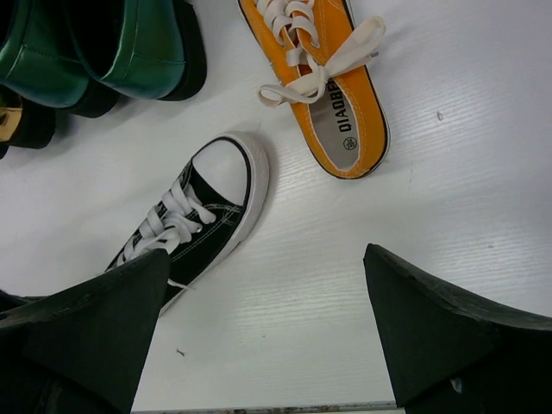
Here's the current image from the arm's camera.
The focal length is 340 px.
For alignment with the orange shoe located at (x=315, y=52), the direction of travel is right.
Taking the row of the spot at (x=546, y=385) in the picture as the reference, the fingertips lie above it.
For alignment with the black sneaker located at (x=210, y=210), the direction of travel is left.
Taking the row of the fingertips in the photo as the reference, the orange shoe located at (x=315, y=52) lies above it.
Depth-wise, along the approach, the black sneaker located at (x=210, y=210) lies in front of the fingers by 11.9 cm.
